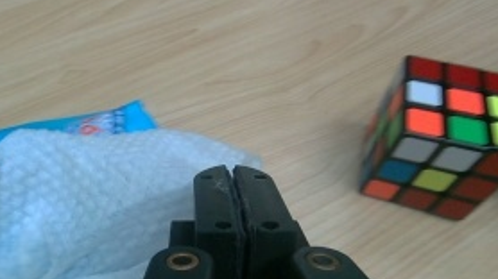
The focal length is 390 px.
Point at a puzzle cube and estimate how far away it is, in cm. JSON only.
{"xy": [450, 145], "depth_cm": 17.3}
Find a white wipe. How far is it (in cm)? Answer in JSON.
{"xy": [83, 197], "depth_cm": 13.4}
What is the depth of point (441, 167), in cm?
18.4
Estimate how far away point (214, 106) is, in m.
0.261
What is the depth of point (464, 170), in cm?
18.2
